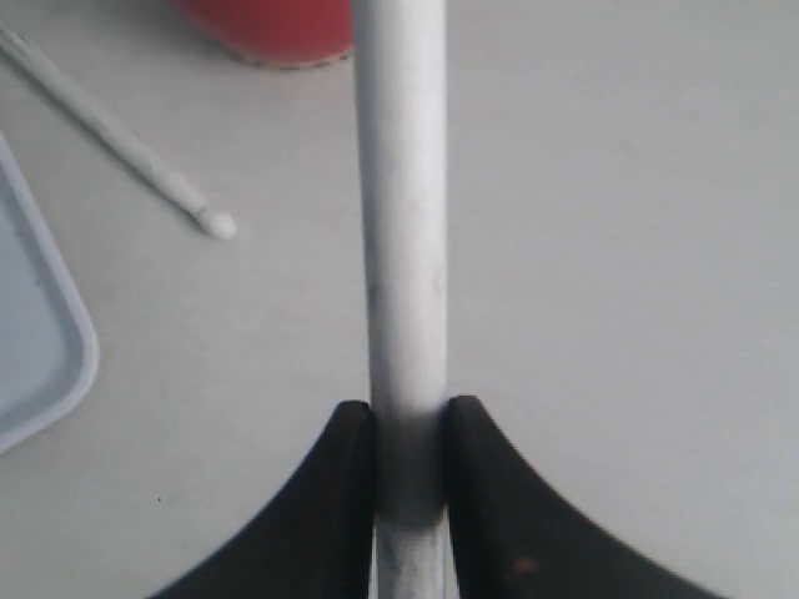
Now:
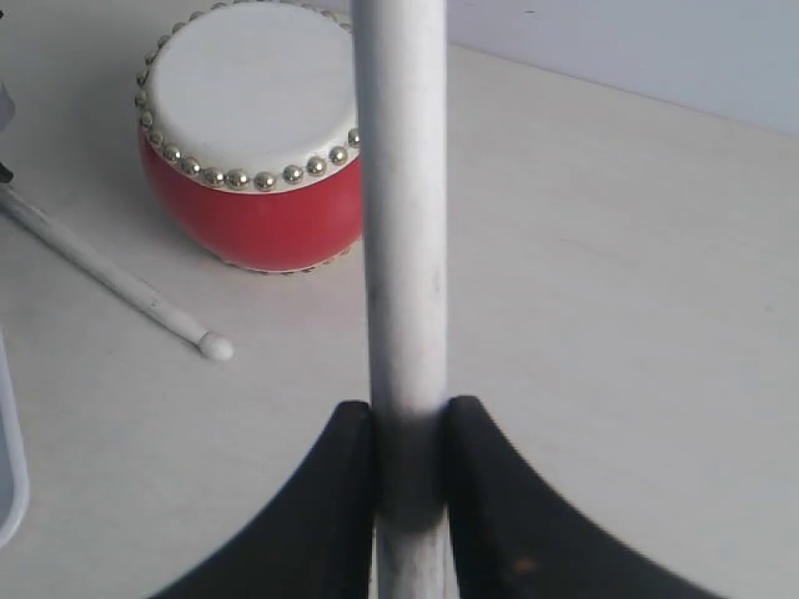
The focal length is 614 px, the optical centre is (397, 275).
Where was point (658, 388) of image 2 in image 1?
[781, 147]
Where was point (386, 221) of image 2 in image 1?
moved
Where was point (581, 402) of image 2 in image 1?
[687, 175]
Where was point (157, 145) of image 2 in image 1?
out of view
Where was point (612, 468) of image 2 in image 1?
[727, 244]
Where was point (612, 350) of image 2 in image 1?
[723, 108]
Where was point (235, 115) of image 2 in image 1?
out of view
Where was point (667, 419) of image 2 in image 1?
[793, 182]
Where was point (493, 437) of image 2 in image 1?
on the gripper
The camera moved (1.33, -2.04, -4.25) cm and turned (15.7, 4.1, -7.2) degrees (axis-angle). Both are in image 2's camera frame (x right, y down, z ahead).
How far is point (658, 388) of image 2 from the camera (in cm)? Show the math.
Same point in image 1: (781, 147)
Lens distortion: small
Without the rotation = (781, 147) rotated by (-15.7, -4.1, 7.2) degrees = (721, 362)
Disparity in x = 721 - 658 = 63 px
Pixels from centre = 721 - 397 = 324 px
Depth = (focal length · move right - pixels from centre · move ahead) / disparity = (614 · 1.33 - 324 · (-4.25)) / 63 = (816.62 - (-1377)) / 63 = 2193.62 / 63 = 34.8 cm
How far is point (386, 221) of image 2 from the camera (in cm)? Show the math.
Same point in image 1: it moved, so can't triangulate
Depth ≈ 9.2 cm
